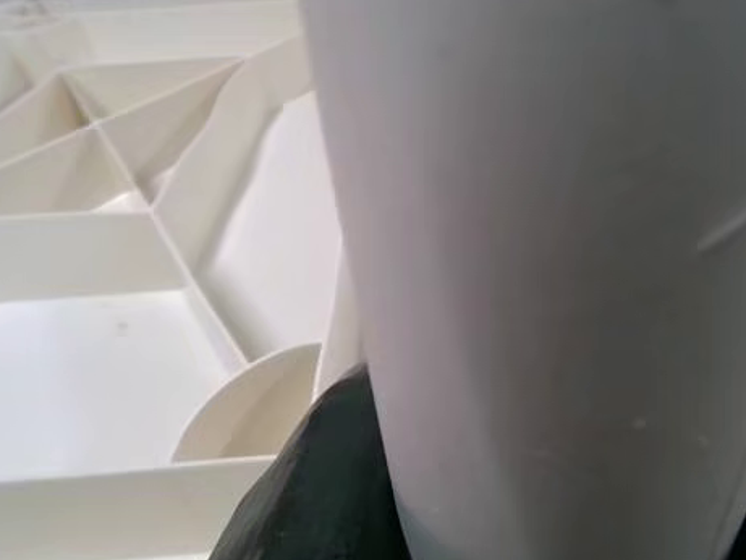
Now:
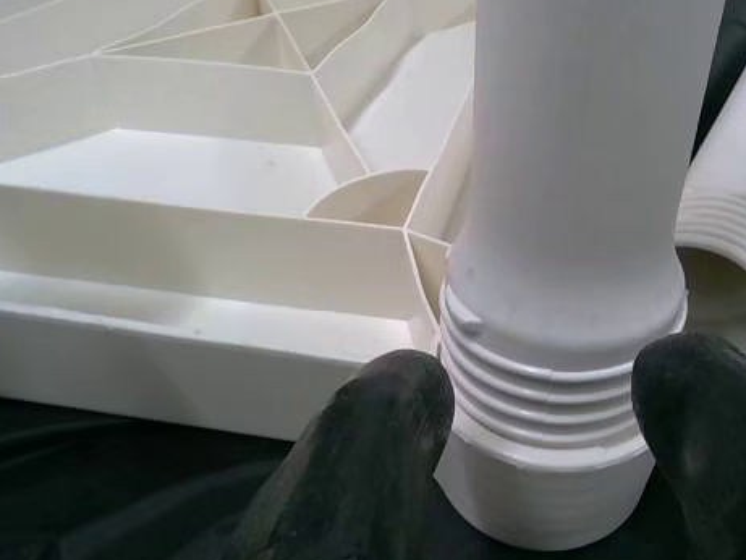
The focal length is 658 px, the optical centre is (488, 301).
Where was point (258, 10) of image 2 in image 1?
[75, 117]
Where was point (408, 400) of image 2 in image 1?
on the gripper
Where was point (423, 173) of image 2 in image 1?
[315, 348]
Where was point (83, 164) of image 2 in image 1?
out of view
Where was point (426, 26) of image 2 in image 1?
[281, 99]
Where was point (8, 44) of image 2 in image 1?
out of view
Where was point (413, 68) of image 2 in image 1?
[276, 159]
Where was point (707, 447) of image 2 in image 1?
on the gripper
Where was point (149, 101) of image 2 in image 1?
out of view
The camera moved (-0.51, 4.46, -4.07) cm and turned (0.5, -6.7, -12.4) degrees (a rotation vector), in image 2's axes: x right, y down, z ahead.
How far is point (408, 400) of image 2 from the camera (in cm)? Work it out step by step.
Match in image 1: it moves with the camera, so can't triangulate
Estimated depth ≈ 8.2 cm
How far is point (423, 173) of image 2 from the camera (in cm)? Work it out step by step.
Match in image 1: (315, 348)
Lens distortion: small
Corrected for the turn = (315, 348) rotated by (-0.5, 6.7, 12.4) degrees = (388, 323)
Disparity in y = 323 - 173 = 150 px
Pixels from centre = 323 - 301 = 22 px
Depth = (focal length × move down - pixels from centre × move ahead) / disparity = (658 × 4.46 - 22 × (-4.07)) / 150 = (2934.68 - (-89.54)) / 150 = 3024.22 / 150 = 20.2 cm
